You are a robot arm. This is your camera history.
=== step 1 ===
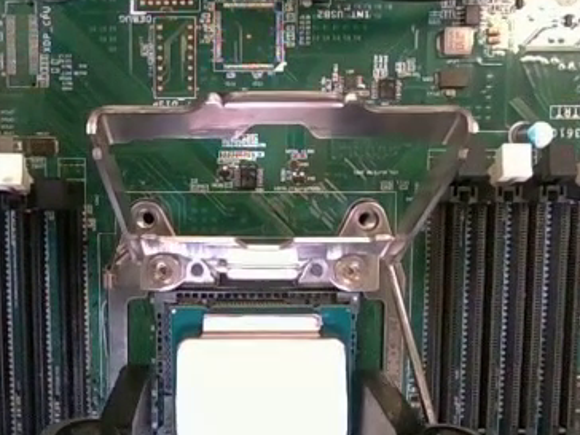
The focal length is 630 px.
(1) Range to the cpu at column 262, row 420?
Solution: 147mm
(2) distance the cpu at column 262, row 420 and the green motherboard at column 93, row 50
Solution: 100mm
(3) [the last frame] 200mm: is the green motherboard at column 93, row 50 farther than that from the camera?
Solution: no
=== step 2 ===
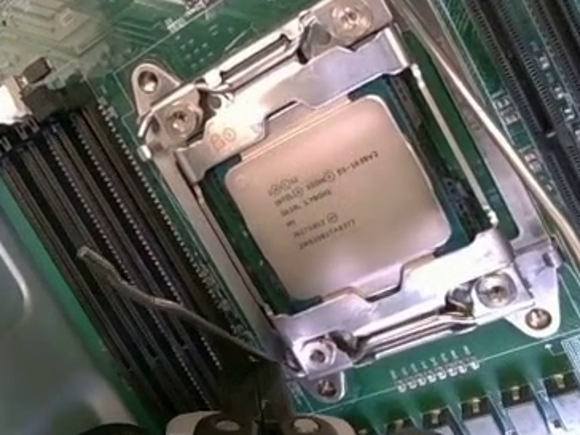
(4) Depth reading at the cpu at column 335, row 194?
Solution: 149mm
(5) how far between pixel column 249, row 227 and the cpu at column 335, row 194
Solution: 23mm
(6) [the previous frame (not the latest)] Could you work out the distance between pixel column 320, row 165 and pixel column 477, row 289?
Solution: 50mm
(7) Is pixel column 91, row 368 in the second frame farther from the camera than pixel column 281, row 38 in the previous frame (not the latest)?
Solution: yes
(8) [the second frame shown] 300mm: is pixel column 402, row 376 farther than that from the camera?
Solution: no
